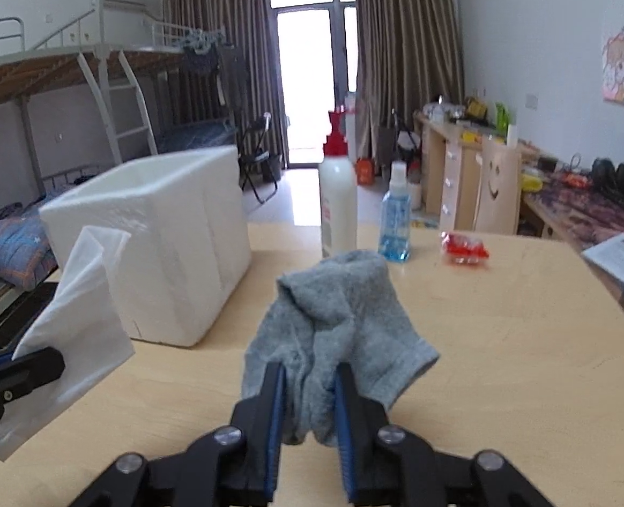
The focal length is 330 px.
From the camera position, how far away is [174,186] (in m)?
0.252

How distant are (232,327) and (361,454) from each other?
27.6 cm

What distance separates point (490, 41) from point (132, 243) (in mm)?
2906

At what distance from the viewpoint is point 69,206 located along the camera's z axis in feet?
0.793

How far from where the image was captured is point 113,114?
8.774 ft

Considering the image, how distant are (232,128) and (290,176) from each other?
84.0cm

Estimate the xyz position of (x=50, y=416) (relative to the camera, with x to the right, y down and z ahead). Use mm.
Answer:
(-135, 79, 112)

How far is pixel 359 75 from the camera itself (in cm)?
310.4

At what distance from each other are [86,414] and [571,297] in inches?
22.63

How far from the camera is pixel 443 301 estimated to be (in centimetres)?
34.9

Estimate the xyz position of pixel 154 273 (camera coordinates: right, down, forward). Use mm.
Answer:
(-135, 15, 258)

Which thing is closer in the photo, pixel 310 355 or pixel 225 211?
pixel 310 355

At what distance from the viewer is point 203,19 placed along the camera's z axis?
295.7 centimetres

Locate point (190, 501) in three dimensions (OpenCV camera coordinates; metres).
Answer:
(-0.025, 0.050, 0.050)

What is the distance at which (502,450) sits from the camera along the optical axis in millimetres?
182

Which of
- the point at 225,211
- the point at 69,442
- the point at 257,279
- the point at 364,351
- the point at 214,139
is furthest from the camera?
the point at 214,139

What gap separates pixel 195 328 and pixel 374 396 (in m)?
0.221

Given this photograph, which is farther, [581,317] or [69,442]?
[581,317]

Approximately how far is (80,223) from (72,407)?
175mm

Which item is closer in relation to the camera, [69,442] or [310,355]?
[310,355]

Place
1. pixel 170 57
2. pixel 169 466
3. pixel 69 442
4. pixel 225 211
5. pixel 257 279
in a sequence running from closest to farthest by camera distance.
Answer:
pixel 169 466 < pixel 69 442 < pixel 225 211 < pixel 257 279 < pixel 170 57

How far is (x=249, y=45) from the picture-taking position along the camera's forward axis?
3.070 meters

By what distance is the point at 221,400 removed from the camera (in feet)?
0.804
